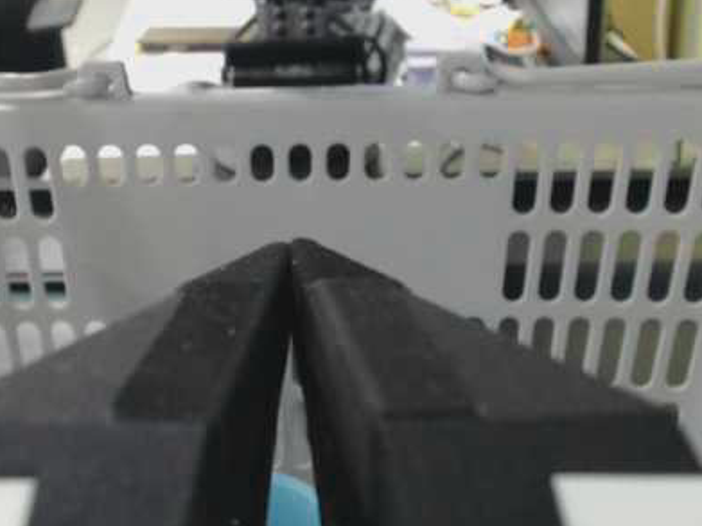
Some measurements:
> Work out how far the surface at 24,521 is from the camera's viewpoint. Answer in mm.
77
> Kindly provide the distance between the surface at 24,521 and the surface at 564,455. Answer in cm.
3.7
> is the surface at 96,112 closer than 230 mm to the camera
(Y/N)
N
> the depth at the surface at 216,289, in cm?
12.6
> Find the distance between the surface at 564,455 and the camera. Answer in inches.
3.2
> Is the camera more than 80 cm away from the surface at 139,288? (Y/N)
N
